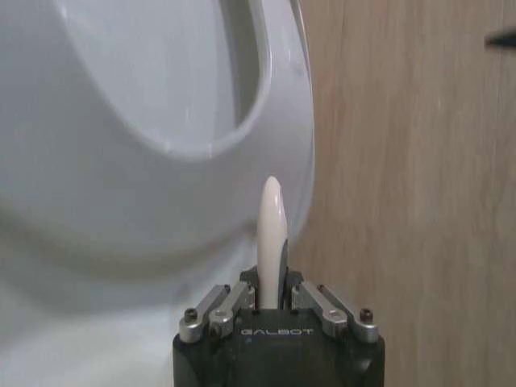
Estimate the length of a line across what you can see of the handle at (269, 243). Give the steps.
Real size ≈ 2.1 cm
Edges: (257, 243), (287, 243)
Apparent size = 287 − 257 = 30 px
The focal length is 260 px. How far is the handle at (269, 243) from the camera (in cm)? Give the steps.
Distance = focal length × real size / apparent size = 260 × 2.1 / 30 = 18.2 cm
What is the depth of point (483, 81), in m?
0.461
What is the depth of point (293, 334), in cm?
11.7
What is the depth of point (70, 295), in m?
0.189
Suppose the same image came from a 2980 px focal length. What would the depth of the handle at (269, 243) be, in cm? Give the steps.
Distance = focal length × real size / apparent size = 2980 × 2.1 / 30 = 208.6 cm
